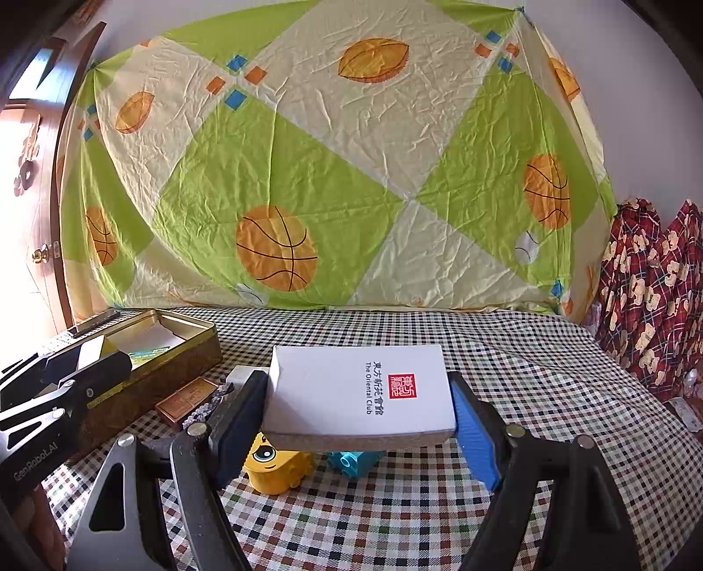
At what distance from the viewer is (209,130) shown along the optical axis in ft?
1.273

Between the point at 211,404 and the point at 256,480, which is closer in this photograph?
the point at 256,480

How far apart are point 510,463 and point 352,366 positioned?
0.071 m

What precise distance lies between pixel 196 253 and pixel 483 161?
0.587 meters

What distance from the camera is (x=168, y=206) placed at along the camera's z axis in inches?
16.99

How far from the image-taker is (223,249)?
464 mm

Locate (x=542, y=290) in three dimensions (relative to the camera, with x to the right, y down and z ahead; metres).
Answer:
(0.391, -0.024, 0.465)

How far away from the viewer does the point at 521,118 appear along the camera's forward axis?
372 millimetres

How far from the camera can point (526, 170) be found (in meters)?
0.406

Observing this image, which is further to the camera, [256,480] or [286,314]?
[286,314]

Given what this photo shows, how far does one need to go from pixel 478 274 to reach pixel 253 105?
53.5 centimetres

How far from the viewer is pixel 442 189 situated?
0.429m

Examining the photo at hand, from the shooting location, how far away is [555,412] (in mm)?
216

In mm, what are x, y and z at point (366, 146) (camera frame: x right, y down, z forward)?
(19, -268, 409)

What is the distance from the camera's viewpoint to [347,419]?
0.094m

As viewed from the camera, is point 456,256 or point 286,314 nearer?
point 456,256

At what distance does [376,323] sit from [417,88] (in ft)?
1.471
